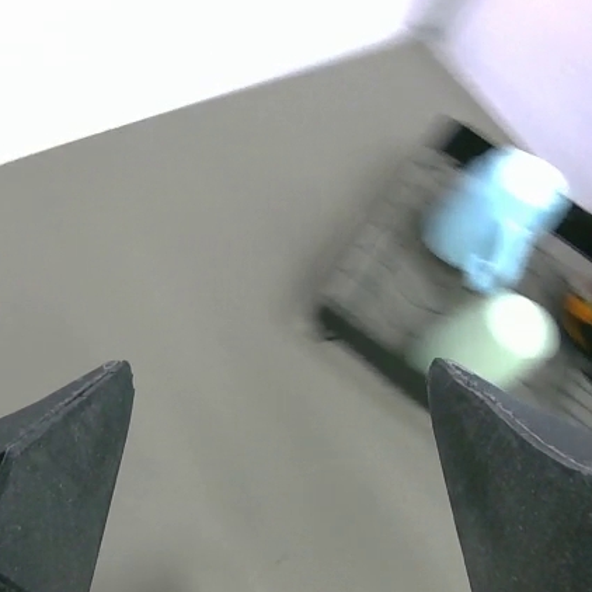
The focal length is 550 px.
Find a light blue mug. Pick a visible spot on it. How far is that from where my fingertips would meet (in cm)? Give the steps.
Where the fingertips would meet: at (278, 373), depth ~ 14.9 cm
Light blue mug: at (484, 227), depth ~ 51.1 cm
Forward = object depth - fingertip depth = 51.1 - 14.9 = 36.2 cm
Right of the fingertips ~ 19.5 cm
Down from the fingertips ~ -8.9 cm
Total distance = sqrt(forward**2 + right**2 + down**2) = sqrt(36.2**2 + 19.5**2 + (-8.9)**2) = 42.1 cm
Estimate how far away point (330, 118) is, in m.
0.643
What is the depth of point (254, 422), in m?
0.470
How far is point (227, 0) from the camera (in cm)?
54.5
